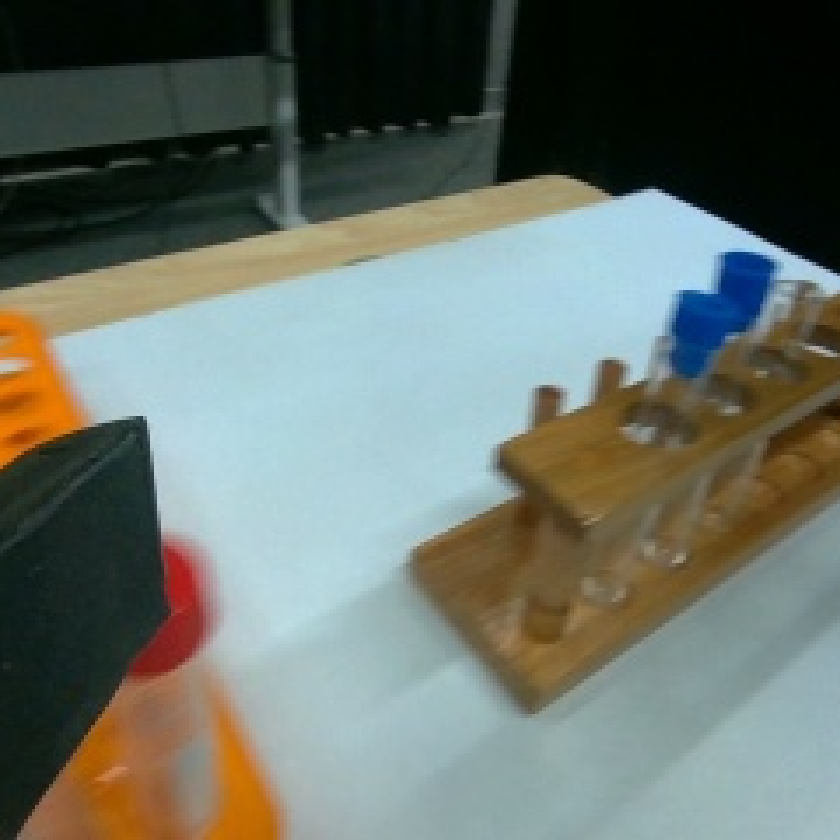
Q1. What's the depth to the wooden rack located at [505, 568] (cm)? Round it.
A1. 26 centimetres.

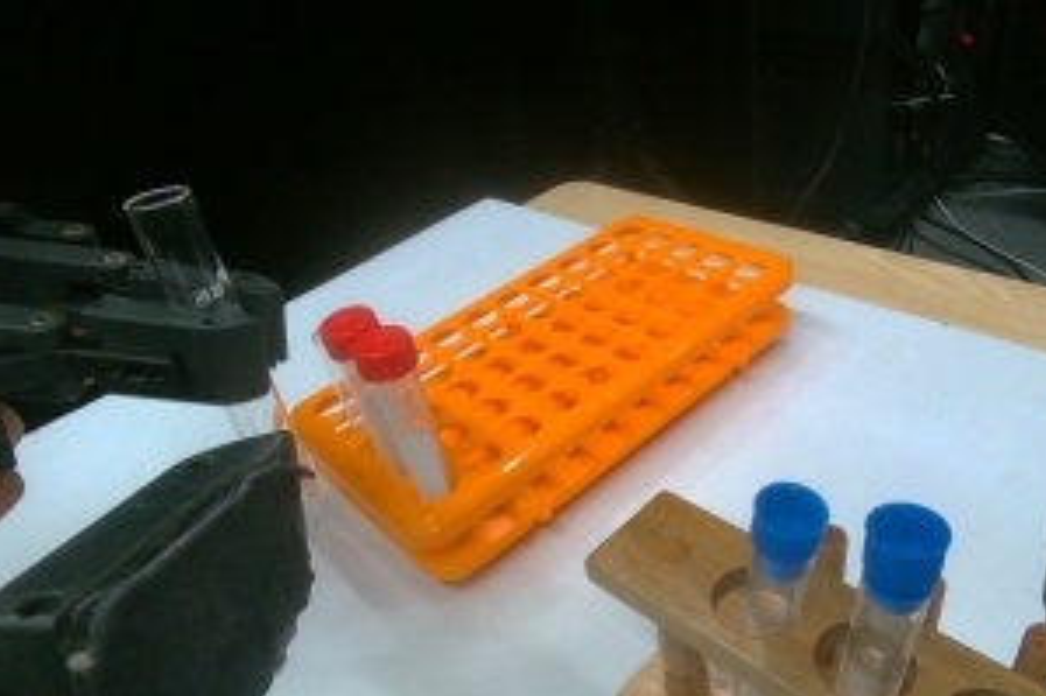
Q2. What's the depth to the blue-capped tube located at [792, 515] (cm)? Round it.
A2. 17 centimetres.

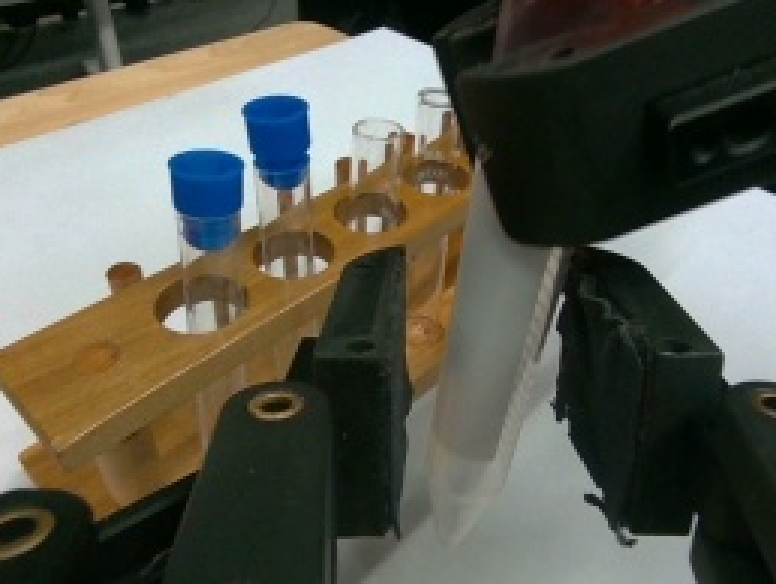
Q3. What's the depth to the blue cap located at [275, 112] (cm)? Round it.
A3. 16 centimetres.

